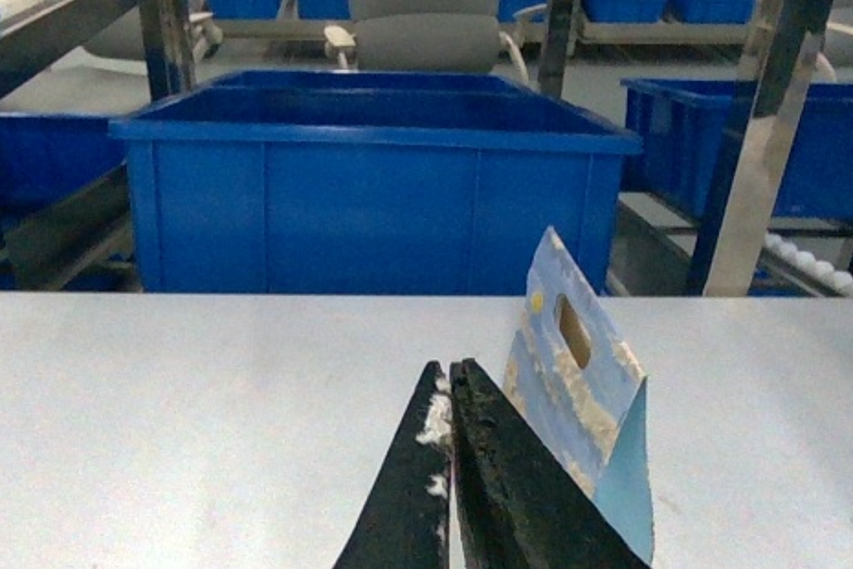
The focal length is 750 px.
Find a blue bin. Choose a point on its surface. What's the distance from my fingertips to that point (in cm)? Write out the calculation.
Where the fingertips would meet: pixel (451, 389), depth ≈ 10.0 cm
Blue bin: pixel (461, 186), depth ≈ 67.4 cm
Ahead = object depth - fingertip depth = 67.4 - 10.0 = 57.4 cm
Right of the fingertips ≈ 5.8 cm
Down from the fingertips ≈ -5.5 cm
Straight-line distance = √(ahead² + right² + down²) = √(57.4² + 5.8² + (-5.5)²) = 58.0 cm
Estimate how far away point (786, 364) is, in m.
0.560
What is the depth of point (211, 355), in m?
0.563
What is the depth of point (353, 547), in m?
0.068
